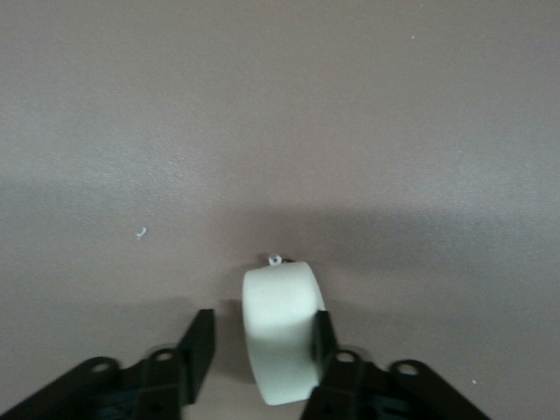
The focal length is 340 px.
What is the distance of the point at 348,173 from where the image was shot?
0.606 ft

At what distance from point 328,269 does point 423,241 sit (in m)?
0.06

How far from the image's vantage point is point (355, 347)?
186 mm

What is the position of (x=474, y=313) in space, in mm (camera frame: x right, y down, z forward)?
(109, 57, 191)

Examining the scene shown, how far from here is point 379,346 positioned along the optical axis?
18.8 centimetres

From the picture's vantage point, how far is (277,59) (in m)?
0.18

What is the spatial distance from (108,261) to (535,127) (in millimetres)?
247

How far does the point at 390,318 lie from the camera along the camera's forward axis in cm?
18.8

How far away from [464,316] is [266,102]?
0.16 m

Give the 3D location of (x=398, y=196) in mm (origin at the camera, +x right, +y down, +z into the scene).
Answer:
(64, -10, 187)

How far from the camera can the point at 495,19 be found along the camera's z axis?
7.42 inches

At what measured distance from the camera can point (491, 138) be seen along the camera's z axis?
0.622 feet

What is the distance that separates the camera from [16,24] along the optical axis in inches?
6.75

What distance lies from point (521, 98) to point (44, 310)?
28.4 cm

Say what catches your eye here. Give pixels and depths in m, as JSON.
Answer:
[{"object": "bun", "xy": [280, 332], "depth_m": 0.142}]
